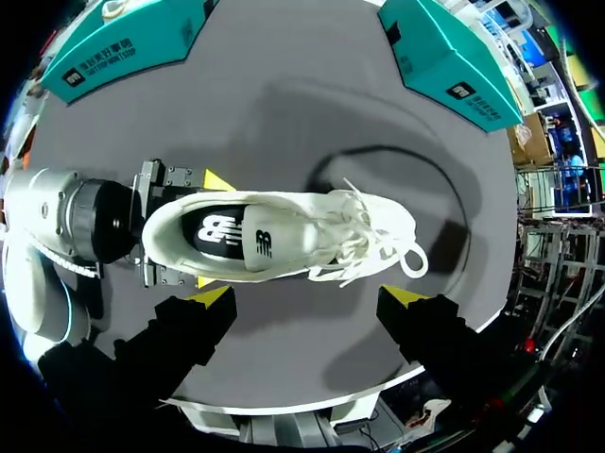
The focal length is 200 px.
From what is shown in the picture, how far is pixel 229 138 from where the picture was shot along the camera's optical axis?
0.232 m

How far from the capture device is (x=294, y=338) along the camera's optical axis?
0.253 m

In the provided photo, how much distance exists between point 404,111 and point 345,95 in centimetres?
11.7

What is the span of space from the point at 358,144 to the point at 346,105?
0.067 meters

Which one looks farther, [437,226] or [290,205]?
[437,226]

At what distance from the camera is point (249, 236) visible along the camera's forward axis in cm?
16.5

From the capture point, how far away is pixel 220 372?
0.751 ft

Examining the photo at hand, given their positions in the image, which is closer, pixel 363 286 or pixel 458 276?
pixel 363 286

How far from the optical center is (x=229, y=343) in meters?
0.233

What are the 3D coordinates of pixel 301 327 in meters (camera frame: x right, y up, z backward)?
(-0.005, -0.156, -0.255)

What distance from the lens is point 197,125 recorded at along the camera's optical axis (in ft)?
0.725

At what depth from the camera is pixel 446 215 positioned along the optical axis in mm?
313

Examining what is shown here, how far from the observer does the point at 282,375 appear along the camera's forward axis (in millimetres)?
250

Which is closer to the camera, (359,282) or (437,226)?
(359,282)

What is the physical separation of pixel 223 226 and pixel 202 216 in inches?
0.95

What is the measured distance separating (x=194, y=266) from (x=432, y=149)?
0.404 m

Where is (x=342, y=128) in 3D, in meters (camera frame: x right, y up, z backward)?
(0.054, 0.128, -0.264)

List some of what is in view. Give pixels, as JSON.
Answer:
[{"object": "insole", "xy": [237, 237]}]
